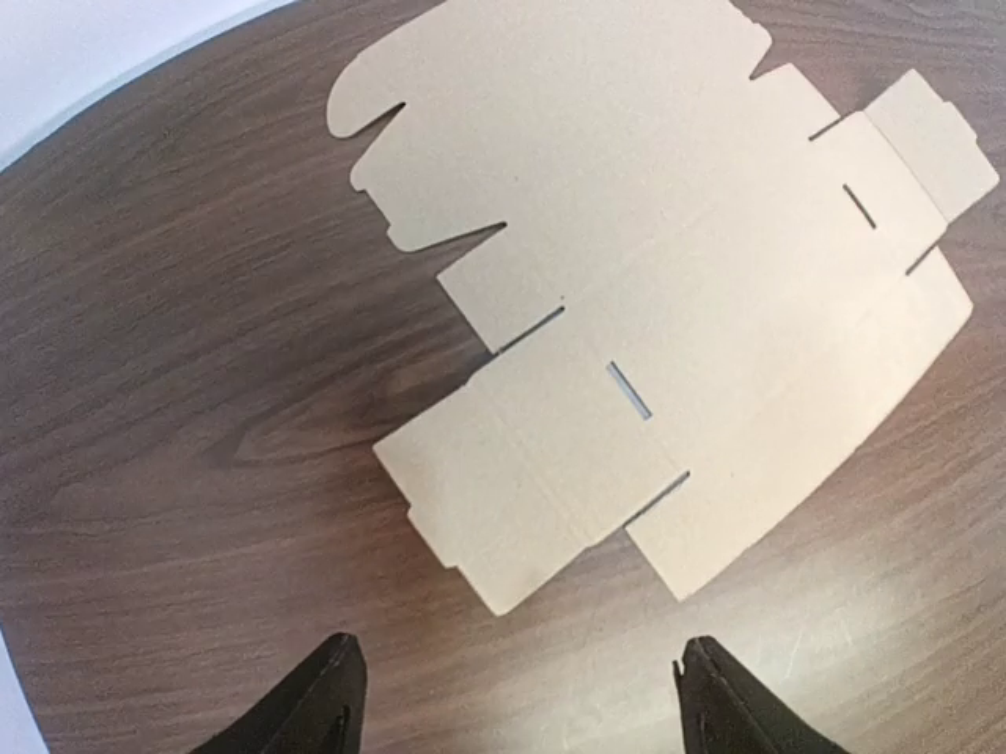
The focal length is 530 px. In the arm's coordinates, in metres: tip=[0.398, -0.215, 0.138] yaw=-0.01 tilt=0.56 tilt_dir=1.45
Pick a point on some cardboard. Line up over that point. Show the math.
Cardboard: pixel (714, 289)
Spot straight below the gripper: (501, 555)
Error right in the picture ≈ 0.100 m
Error up in the picture ≈ 0.120 m
Picture right, in the arm's axes = (cos(yaw), sin(yaw)) = (cos(-0.01), sin(-0.01)) = (1.000, -0.010)
Picture up, in the arm's axes = (-sin(yaw), cos(yaw)) = (0.010, 1.000)
Move = error right · picture right + error up · picture up = 0.100 · (1.000, -0.010) + 0.120 · (0.010, 1.000) = (0.101, 0.119) m
Target = tip + move = (0.398, -0.215) + (0.101, 0.119) = (0.499, -0.096) m
Distance to move = √(0.101² + 0.119²) = 0.156 m
Lined up already (within 0.02 m)? 0.156 ≥ 0.02, so no
